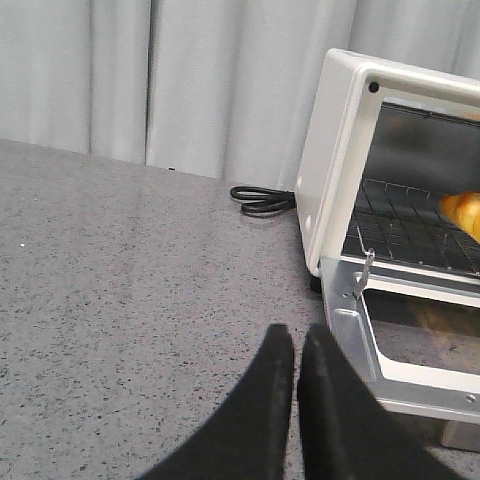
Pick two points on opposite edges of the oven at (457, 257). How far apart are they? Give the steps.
Actual span ≈ 25.4 cm
Edges: (457, 77), (457, 447)
Span in pixels = 447 − 77 = 370 px
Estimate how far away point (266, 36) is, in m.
0.65
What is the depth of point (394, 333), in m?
0.41
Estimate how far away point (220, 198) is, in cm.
62.4
